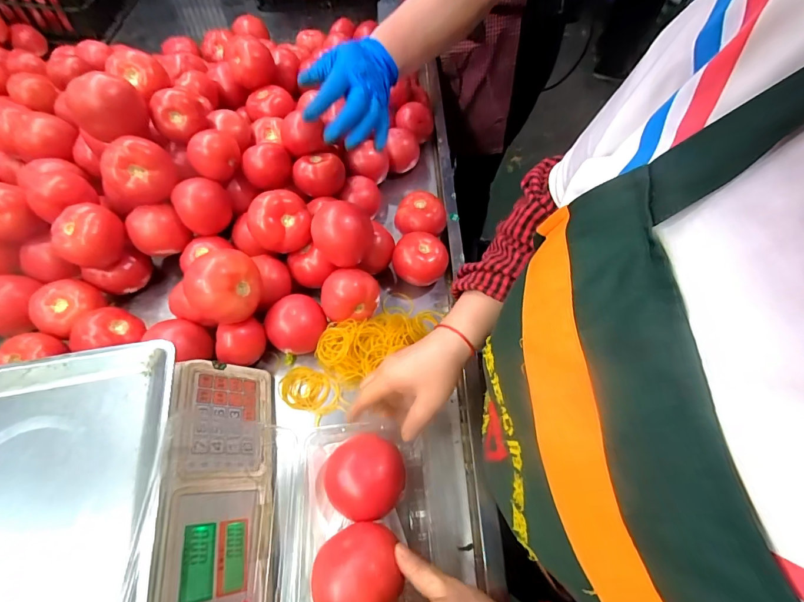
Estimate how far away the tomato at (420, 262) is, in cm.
55.5
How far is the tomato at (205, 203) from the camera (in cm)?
51.8
